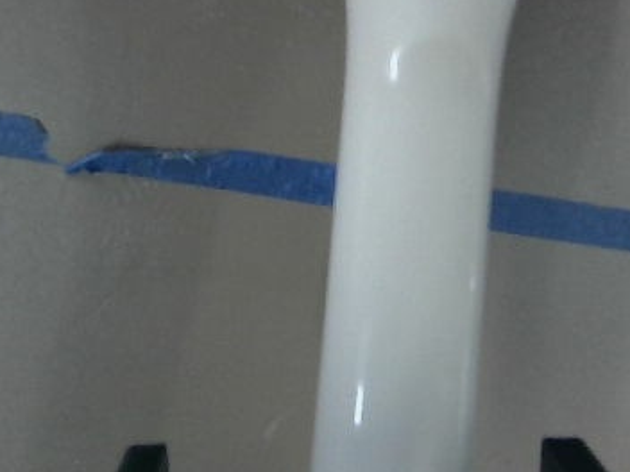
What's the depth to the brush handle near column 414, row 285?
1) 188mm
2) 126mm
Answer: 2
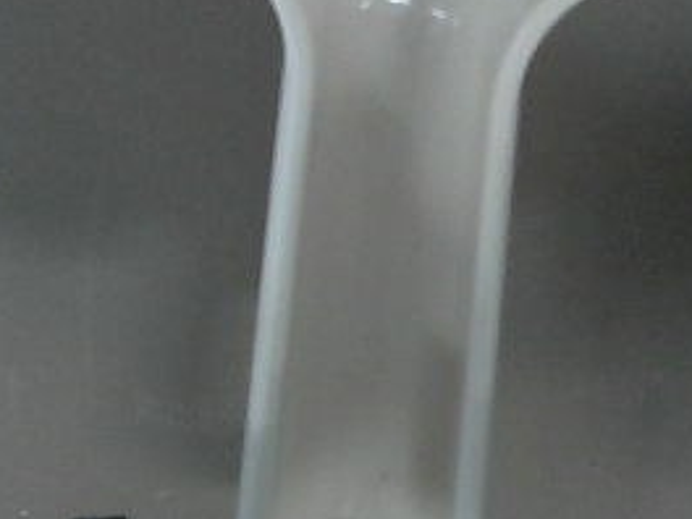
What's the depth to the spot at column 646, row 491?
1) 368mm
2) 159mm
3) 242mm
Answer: 3
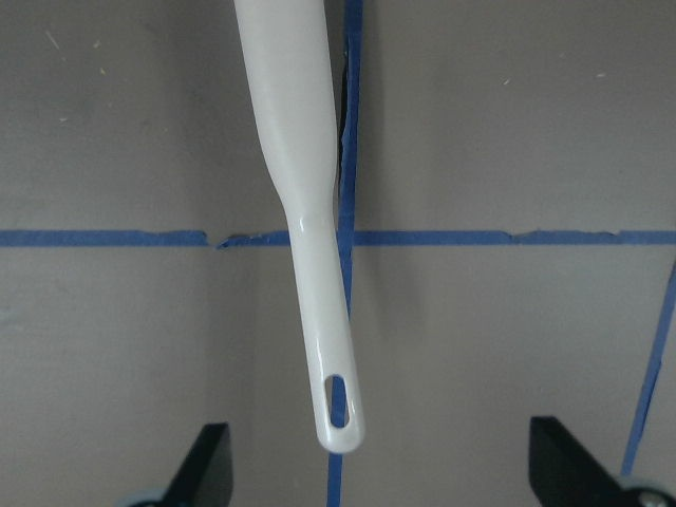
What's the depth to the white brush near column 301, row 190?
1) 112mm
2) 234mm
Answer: 2
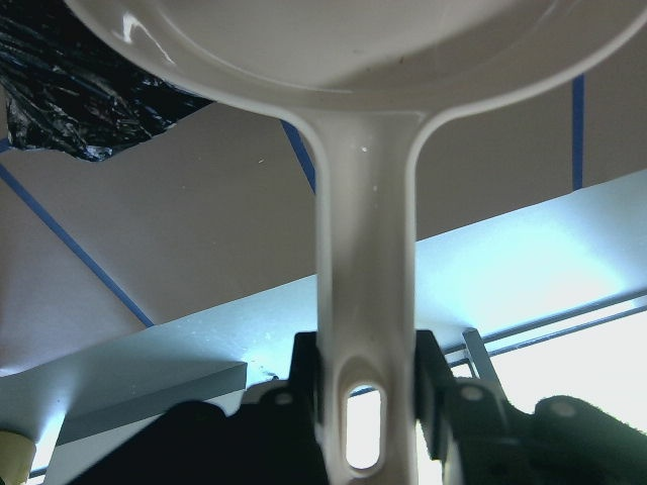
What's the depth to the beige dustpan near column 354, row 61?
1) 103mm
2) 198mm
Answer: 2
